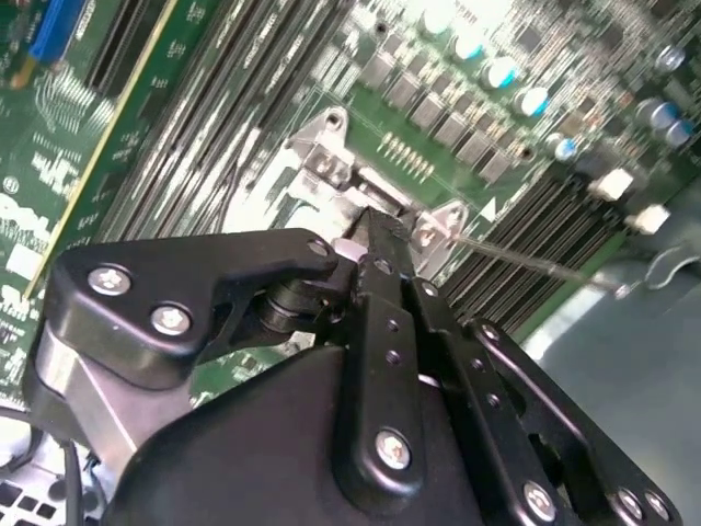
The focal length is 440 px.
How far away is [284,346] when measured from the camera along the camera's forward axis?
187mm

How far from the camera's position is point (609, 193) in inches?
5.68

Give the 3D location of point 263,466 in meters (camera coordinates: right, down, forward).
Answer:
(-0.012, 0.029, 0.061)

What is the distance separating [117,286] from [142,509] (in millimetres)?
35

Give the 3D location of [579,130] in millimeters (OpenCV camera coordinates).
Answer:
(81, -45, 152)

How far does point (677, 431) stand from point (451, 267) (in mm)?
87

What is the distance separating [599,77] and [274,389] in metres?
0.148

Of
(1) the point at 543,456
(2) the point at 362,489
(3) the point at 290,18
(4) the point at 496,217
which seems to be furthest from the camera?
(4) the point at 496,217

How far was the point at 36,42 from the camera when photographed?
0.429 ft

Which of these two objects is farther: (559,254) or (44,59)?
(559,254)

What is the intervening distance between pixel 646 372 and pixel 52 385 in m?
0.164

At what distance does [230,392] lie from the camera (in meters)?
0.072

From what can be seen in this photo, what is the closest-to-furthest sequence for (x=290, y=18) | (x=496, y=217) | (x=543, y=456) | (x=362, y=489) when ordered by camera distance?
(x=362, y=489) < (x=543, y=456) < (x=290, y=18) < (x=496, y=217)

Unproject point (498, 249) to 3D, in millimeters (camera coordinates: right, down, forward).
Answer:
(59, -4, 170)

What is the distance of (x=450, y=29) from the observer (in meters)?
0.139

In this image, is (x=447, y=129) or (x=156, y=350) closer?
(x=156, y=350)

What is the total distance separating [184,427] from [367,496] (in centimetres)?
2.8

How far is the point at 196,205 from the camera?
161mm

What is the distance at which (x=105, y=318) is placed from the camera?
65mm

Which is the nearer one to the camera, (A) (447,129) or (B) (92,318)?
(B) (92,318)

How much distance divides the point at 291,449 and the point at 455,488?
29 mm

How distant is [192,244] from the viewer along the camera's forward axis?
3.56 inches

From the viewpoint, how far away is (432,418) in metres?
0.086
